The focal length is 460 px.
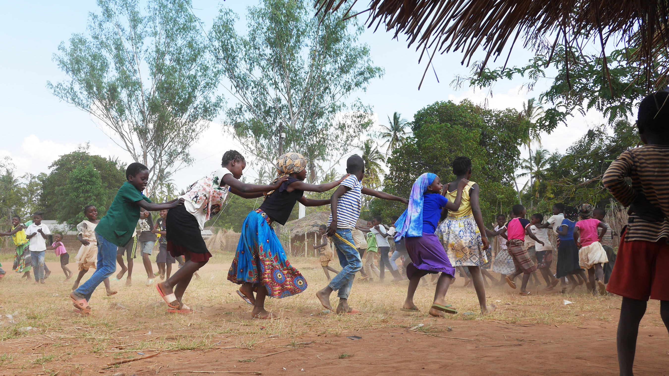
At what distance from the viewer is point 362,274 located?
11484 mm

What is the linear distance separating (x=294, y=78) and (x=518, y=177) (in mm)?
24818

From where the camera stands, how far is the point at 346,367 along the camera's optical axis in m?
2.87

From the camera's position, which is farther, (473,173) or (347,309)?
(473,173)

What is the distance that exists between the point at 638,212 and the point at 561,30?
3.75ft

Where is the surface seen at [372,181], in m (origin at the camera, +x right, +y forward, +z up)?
(3.10, 37.75, 0.50)

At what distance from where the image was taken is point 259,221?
15.7 feet

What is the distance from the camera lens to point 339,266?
17578 millimetres

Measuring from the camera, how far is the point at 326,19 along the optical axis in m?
21.2

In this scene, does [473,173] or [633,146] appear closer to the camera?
[633,146]

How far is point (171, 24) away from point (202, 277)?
1866 centimetres

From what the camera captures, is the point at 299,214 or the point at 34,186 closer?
the point at 299,214

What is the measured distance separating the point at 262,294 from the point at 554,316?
3371 millimetres

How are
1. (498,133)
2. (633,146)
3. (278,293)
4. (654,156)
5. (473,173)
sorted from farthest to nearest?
1. (498,133)
2. (473,173)
3. (633,146)
4. (278,293)
5. (654,156)

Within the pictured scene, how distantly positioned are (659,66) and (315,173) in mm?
20305

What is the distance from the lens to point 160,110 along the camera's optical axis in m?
25.2

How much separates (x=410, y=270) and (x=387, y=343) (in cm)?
199

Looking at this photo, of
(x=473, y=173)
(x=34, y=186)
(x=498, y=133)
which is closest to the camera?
(x=473, y=173)

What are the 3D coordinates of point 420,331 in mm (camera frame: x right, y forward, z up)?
(761, 4051, -1272)

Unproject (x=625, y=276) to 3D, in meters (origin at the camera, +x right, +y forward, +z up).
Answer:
(1.59, 2.51, -0.48)

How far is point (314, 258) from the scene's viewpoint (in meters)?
25.5

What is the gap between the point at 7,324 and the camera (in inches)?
172

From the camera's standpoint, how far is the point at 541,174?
1331cm
